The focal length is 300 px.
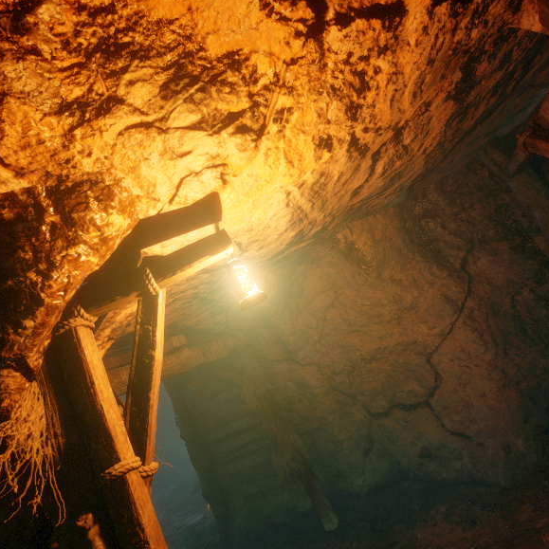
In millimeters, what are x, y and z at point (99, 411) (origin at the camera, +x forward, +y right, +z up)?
(1956, -1159, -907)

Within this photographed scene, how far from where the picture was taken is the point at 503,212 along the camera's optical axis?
5.11 m

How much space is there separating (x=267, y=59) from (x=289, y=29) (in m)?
0.17

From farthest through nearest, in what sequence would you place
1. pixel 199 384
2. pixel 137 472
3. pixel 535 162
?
pixel 199 384, pixel 535 162, pixel 137 472

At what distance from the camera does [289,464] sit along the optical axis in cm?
596

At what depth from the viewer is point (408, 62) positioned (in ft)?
7.11

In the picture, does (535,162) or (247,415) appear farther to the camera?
(247,415)

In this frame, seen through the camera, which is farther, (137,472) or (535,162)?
(535,162)

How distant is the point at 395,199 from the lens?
5.16 m

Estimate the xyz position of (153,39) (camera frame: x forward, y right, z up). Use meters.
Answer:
(1.31, -0.53, 1.03)

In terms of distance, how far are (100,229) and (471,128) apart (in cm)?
435

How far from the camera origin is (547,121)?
9.85ft

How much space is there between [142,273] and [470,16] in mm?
2987

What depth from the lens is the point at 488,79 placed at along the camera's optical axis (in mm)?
3088

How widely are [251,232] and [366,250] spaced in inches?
106

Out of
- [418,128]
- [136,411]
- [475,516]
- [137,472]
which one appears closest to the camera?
[137,472]

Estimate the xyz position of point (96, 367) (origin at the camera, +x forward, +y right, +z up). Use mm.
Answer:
(2084, -1255, -654)

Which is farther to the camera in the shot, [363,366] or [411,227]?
[363,366]

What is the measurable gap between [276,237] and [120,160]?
220 cm

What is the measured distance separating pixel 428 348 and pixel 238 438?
4644 mm

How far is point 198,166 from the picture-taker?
2172mm

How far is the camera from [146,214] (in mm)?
2317

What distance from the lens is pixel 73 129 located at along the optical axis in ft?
4.71
